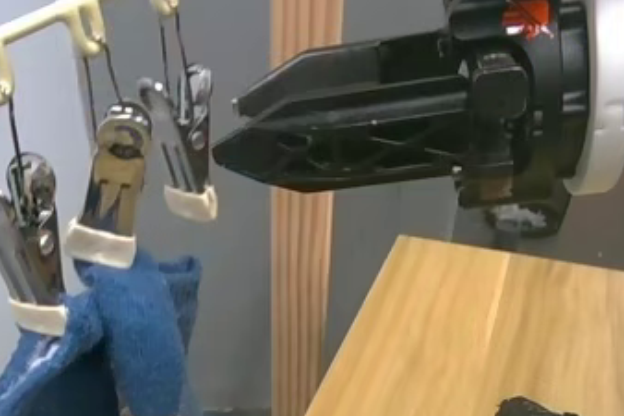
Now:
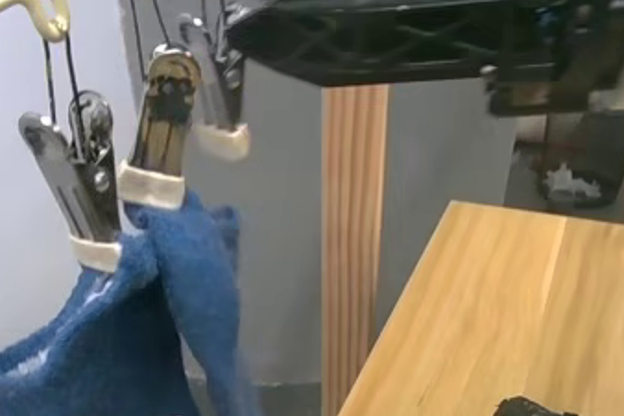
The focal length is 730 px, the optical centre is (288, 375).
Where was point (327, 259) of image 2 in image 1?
[276, 292]
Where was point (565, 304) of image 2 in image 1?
[509, 340]
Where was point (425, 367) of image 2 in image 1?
[372, 402]
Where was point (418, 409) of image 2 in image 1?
out of view
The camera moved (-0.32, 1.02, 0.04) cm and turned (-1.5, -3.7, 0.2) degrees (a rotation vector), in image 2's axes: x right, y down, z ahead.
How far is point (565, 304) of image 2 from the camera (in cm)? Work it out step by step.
Match in image 1: (509, 340)
Lens distortion: small
Corrected for the turn = (509, 340) rotated by (1.5, 3.7, -0.2) degrees = (562, 319)
Shift in y = 319 - 304 = 15 px
Pixels from centre = 319 - 375 = -56 px
Depth = (focal length * move down - pixels from centre * move ahead) / shift = (730 * 1.02 - (-56) * 0.04) / 15 = (744.6 - (-2.24)) / 15 = 746.84 / 15 = 49.8 cm
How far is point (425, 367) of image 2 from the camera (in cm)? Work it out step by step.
Match in image 1: (372, 402)
Lens distortion: small
Corrected for the turn = (372, 402) rotated by (1.5, 3.7, -0.2) degrees = (420, 383)
Shift in y = 383 - 367 = 16 px
Pixels from centre = 383 - 375 = 8 px
Depth = (focal length * move down - pixels from centre * move ahead) / shift = (730 * 1.02 - 8 * 0.04) / 16 = (744.6 - 0.32) / 16 = 744.28 / 16 = 46.5 cm
